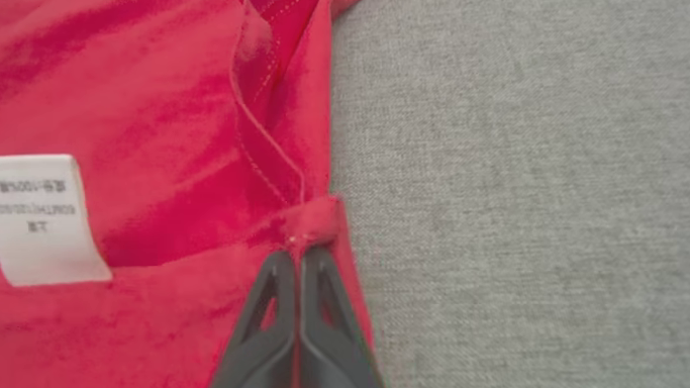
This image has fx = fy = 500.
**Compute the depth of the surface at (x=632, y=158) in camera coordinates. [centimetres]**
14.0

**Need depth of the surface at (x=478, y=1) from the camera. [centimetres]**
19.4

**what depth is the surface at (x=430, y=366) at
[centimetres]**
11.1

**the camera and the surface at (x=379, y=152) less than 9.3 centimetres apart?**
No

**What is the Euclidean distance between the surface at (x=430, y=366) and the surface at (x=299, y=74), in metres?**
0.100

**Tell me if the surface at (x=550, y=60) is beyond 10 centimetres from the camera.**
Yes

